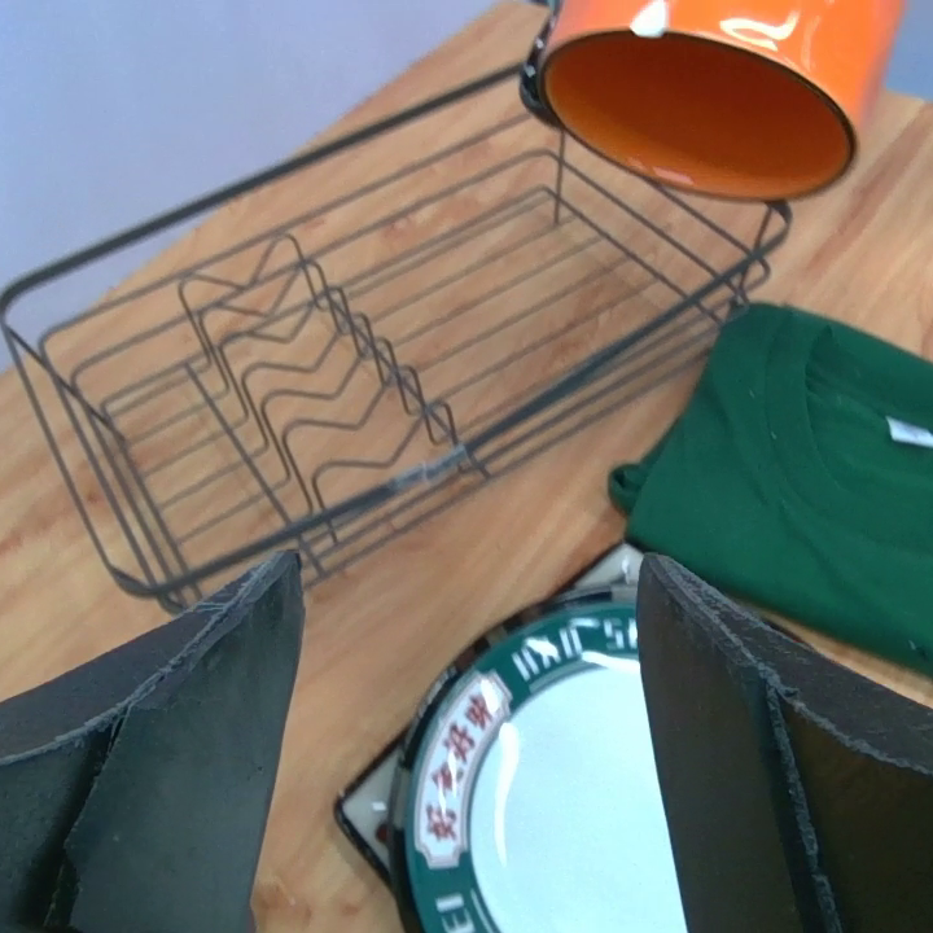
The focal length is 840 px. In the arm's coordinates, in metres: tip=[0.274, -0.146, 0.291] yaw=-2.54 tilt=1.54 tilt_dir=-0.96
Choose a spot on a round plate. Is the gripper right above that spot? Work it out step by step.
Round plate: at (533, 831)
Going straight down, the gripper lands at: (543, 893)
Error right in the picture ≈ -0.004 m
Error up in the picture ≈ 0.024 m
Picture right, in the arm's axes = (cos(yaw), sin(yaw)) = (cos(-2.54), sin(-2.54)) = (-0.824, -0.566)
Picture up, in the arm's axes = (-sin(yaw), cos(yaw)) = (0.566, -0.824)
Move = error right · picture right + error up · picture up = -0.004 · (-0.824, -0.566) + 0.024 · (0.566, -0.824) = (0.017, -0.018) m
New position = tip + move = (0.274, -0.146) + (0.017, -0.018) = (0.291, -0.164) m
Length of the move = √(0.017² + (-0.018)²) = 0.025 m
Lined up (within 0.02 m)? 0.025 ≥ 0.02, so no
